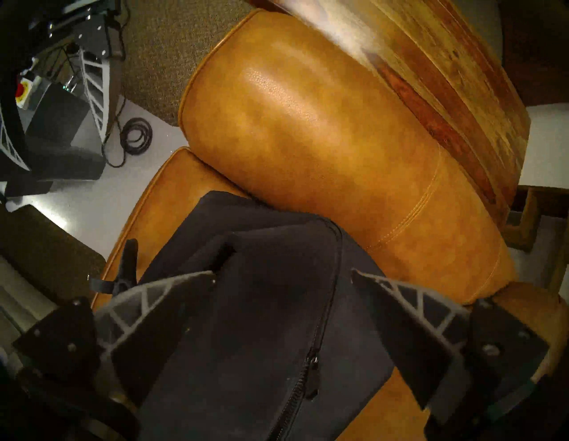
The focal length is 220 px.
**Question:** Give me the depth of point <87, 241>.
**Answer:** 0.693 m or so.

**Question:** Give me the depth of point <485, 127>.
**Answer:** 0.589 m or so.

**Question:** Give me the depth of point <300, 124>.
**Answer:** 0.255 m or so.

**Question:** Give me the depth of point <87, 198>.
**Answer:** 0.682 m or so.

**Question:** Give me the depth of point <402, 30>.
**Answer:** 0.474 m or so.

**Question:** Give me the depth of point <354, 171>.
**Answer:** 0.279 m or so.

